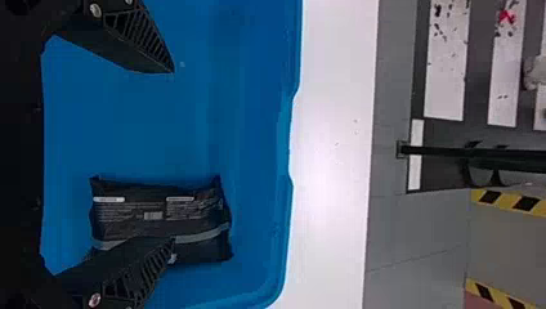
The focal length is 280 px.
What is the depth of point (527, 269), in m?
1.654
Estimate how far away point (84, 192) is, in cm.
24.2
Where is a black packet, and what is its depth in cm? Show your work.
Position in the image: (137, 209)
Endpoints: (90, 220), (231, 220)
Apparent size = 231 − 90 = 141 px
True size ≈ 12.6 cm
Depth = focal length × true size / apparent size = 280 × 12.6 / 141 = 25.0 cm
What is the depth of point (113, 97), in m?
0.248
